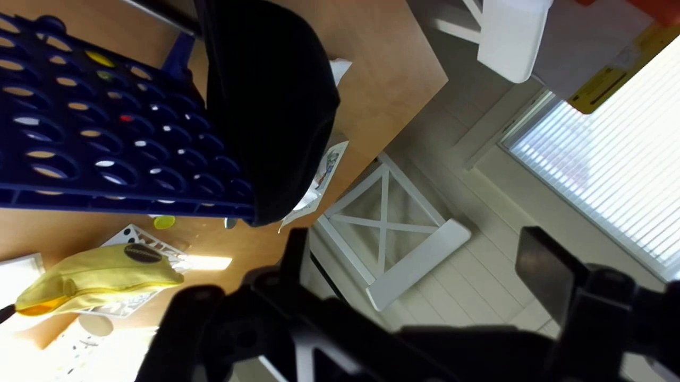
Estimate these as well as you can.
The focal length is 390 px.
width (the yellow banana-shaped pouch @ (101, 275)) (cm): 8.5
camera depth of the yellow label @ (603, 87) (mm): 1271
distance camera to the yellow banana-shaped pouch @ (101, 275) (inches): 21.8
